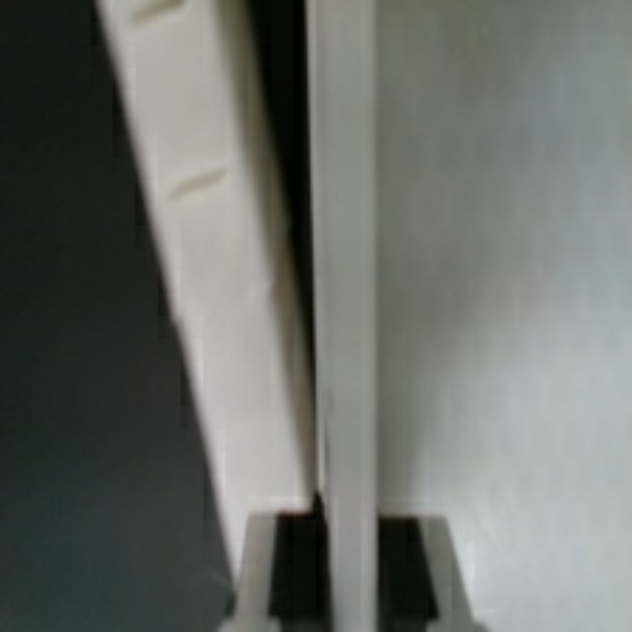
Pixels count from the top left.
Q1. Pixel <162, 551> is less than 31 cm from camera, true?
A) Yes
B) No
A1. A) Yes

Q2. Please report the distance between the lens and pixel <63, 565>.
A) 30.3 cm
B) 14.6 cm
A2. B) 14.6 cm

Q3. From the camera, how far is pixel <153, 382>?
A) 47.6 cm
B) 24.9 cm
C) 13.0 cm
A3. C) 13.0 cm

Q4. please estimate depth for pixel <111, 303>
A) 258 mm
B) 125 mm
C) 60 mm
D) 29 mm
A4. B) 125 mm

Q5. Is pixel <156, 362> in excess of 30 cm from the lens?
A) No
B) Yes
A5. A) No

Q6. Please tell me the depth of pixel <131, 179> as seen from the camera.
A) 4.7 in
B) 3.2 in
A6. A) 4.7 in

